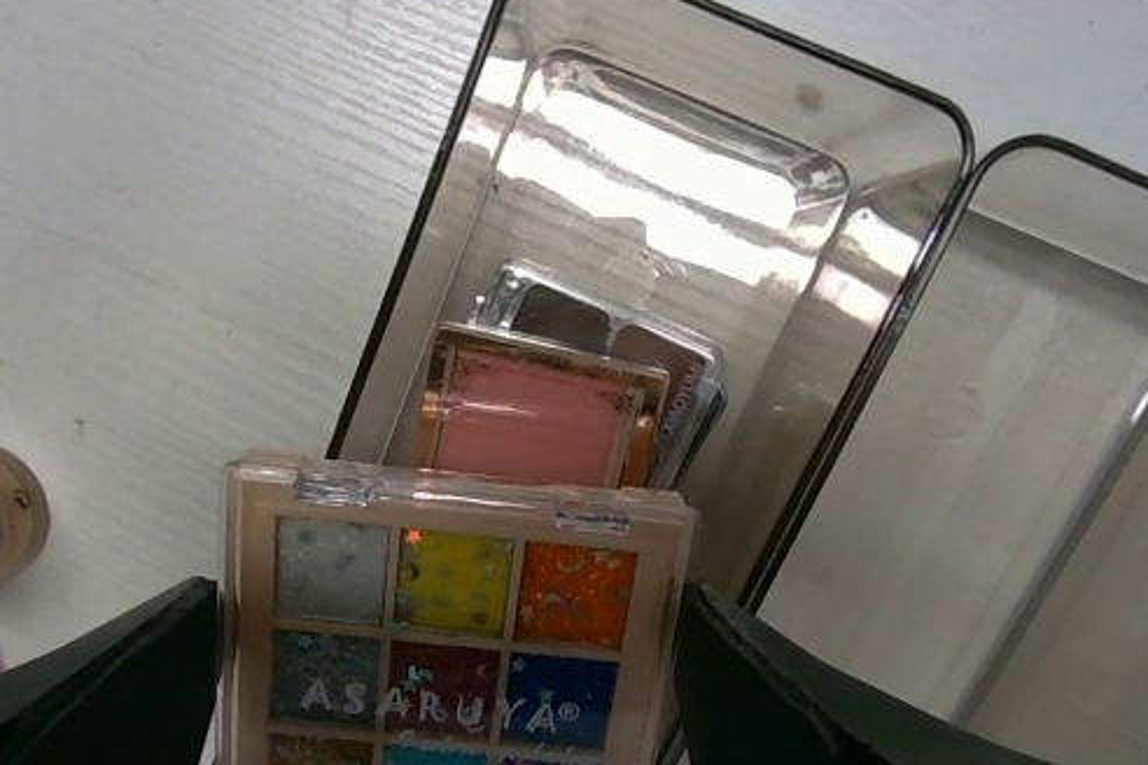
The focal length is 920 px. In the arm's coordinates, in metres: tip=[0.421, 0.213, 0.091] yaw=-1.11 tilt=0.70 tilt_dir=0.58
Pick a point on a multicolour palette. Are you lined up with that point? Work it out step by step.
Multicolour palette: at (446, 656)
Where the gripper would land if lowered straight down: (447, 602)
Gap right in the image: about 0.002 m
Gap up in the image: about -0.005 m
Image right, in the arm's axes = (cos(yaw), sin(yaw)) = (cos(-1.11), sin(-1.11)) = (0.445, -0.896)
Image up, in the arm's axes = (-sin(yaw), cos(yaw)) = (0.896, 0.445)
Move = gap right * image right + gap up * image up = 0.002 * (0.445, -0.896) + (-0.005) * (0.896, 0.445) = (-0.004, -0.004) m
New position = tip + move = (0.421, 0.213) + (-0.004, -0.004) = (0.417, 0.209) m
Distance to move = sqrt((-0.004)^2 + (-0.004)^2) = 0.006 m
Lined up (within 0.02 m)? 0.006 < 0.02, so yes
